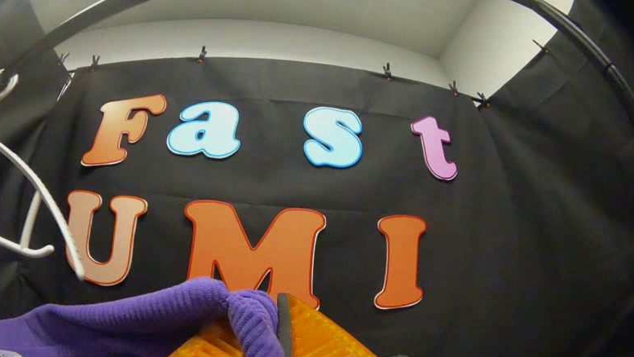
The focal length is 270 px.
How far away from the viewer does point (465, 204) sit (m)?
Answer:
0.846
Give me the range from the camera to point (384, 159). (in m)
Answer:
0.832
Okay, point (451, 268) versus point (358, 293): which one's closer to the camera?
Answer:
point (358, 293)
What's the depth to point (389, 270) (m)?
Answer:
0.675
Say the depth of point (92, 194). (in m)
Answer:
0.631
Give the depth of point (135, 101) relative to the camera. (in m)
Answer:
0.804
